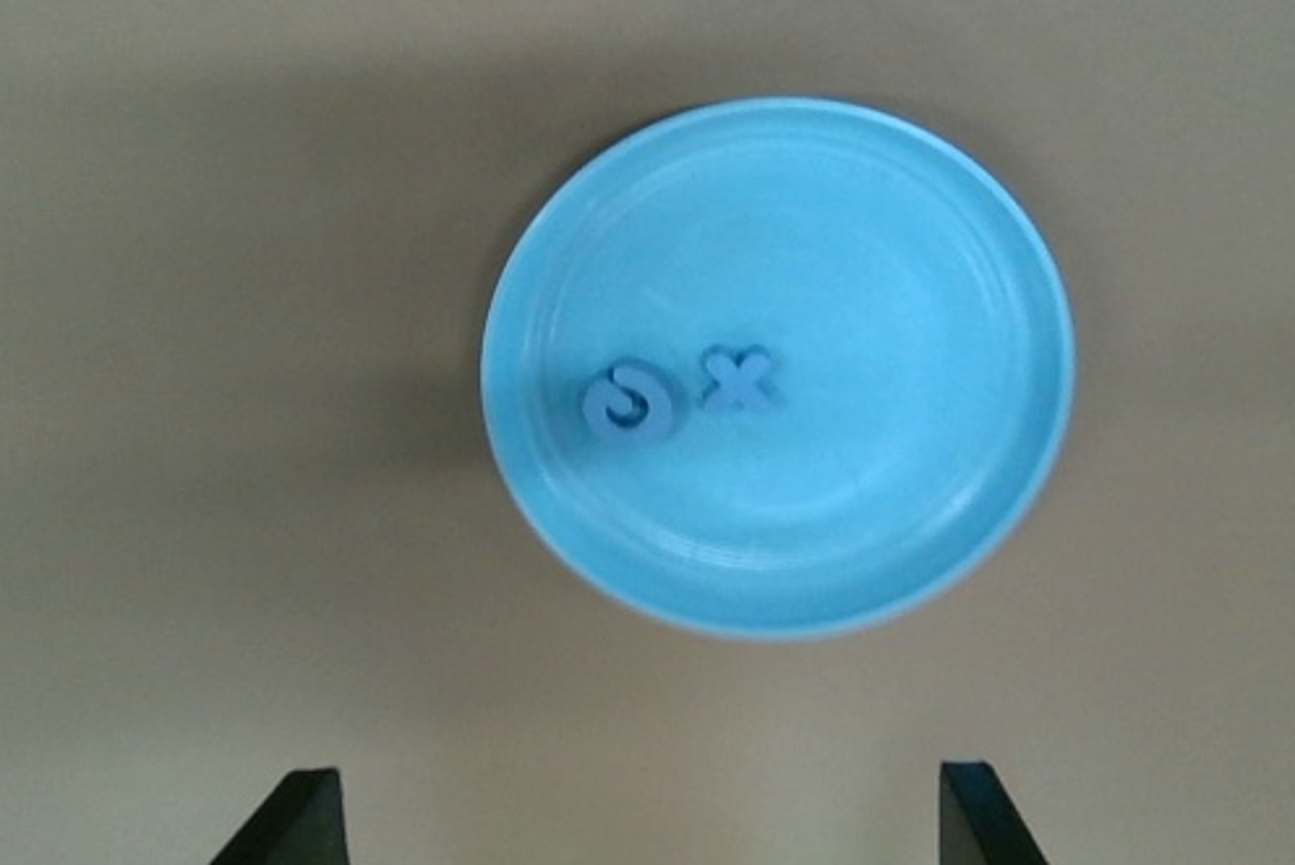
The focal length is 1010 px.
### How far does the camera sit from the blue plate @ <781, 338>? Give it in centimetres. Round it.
35

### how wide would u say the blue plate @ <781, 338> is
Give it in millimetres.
193

